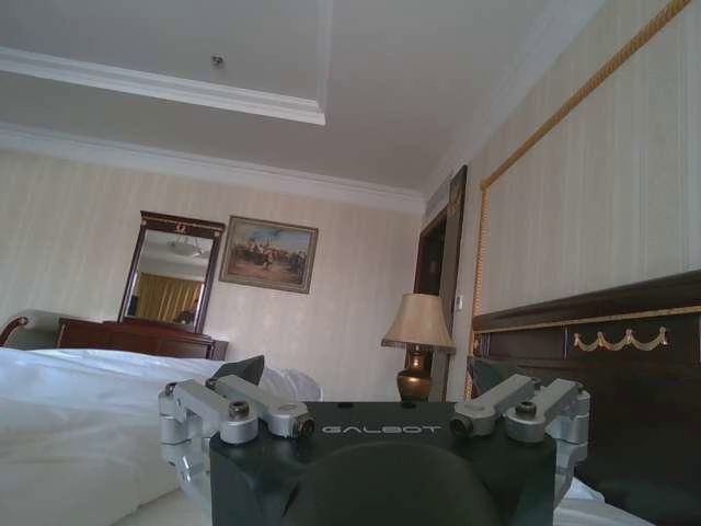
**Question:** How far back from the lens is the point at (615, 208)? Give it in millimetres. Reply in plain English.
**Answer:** The range from the camera to the point at (615, 208) is 1231 mm.

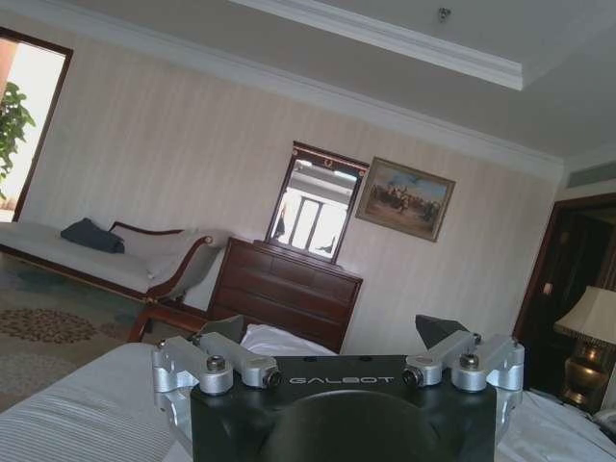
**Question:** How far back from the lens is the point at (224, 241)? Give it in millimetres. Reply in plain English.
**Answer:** The range from the camera to the point at (224, 241) is 3006 mm.

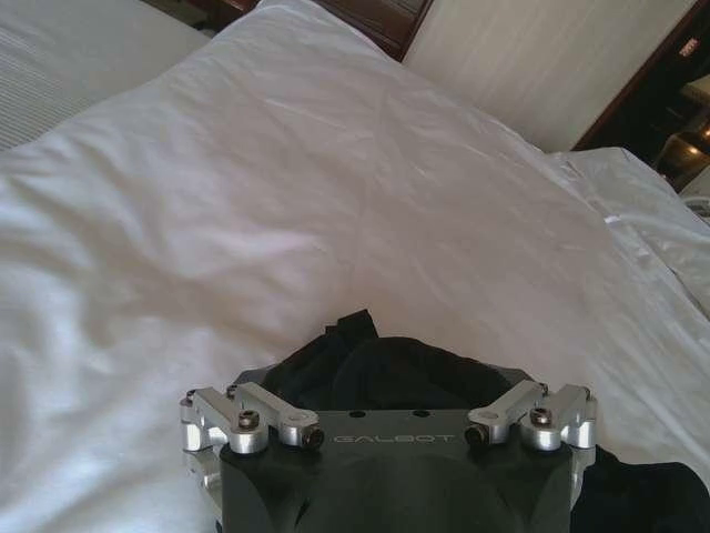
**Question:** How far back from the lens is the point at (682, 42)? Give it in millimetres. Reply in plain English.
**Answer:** The range from the camera to the point at (682, 42) is 2727 mm.

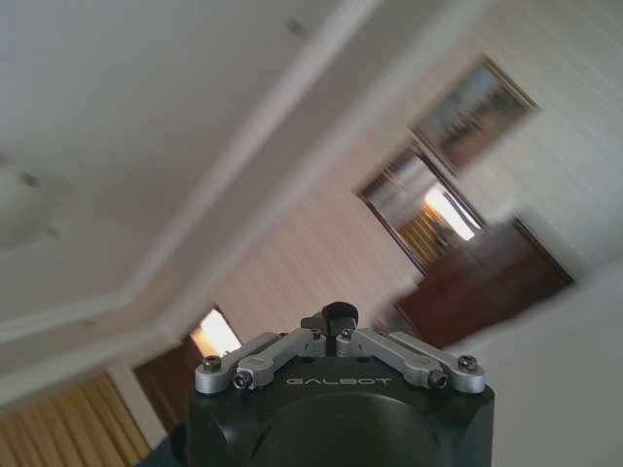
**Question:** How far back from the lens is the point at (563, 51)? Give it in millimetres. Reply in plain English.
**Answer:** The range from the camera to the point at (563, 51) is 2416 mm.

